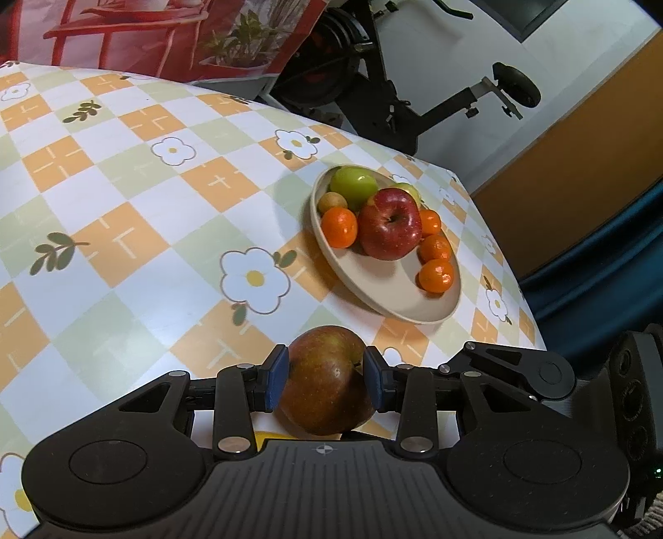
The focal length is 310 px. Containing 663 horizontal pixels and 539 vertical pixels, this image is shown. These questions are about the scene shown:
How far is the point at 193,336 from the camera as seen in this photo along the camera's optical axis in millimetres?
183

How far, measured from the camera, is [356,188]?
293mm

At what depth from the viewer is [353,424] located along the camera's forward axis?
145 mm

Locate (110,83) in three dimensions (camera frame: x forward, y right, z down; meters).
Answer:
(0.240, -0.251, -0.231)

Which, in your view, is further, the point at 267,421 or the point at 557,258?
the point at 557,258

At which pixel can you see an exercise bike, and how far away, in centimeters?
[373, 83], 103.8 centimeters

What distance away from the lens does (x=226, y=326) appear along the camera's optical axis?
7.82 inches

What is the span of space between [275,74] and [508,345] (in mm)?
1246

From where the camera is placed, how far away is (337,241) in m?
0.27

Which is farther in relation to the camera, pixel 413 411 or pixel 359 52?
pixel 359 52

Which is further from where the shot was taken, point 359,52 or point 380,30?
point 380,30

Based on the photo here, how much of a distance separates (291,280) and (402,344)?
11.8cm

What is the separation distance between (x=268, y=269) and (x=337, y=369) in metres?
0.12

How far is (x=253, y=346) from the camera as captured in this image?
20.2cm

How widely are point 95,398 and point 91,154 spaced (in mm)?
199

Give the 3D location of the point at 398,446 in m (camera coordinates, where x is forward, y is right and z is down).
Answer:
(0.060, 0.016, 0.037)

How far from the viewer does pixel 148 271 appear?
0.606ft

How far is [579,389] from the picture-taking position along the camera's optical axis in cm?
14.3
